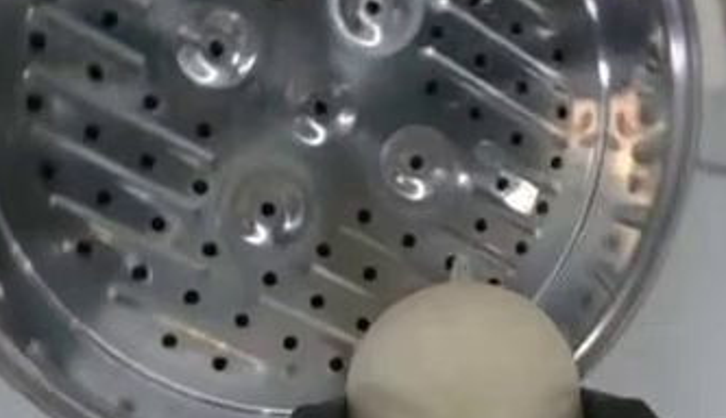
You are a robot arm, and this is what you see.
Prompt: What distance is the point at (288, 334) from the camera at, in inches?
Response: Approximately 13.4 in

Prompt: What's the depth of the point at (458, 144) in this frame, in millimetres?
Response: Approximately 345 mm

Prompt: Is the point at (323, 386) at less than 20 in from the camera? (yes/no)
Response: Yes

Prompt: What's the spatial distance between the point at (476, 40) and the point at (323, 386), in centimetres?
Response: Approximately 18.1 cm

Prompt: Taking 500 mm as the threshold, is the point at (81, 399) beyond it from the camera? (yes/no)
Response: No

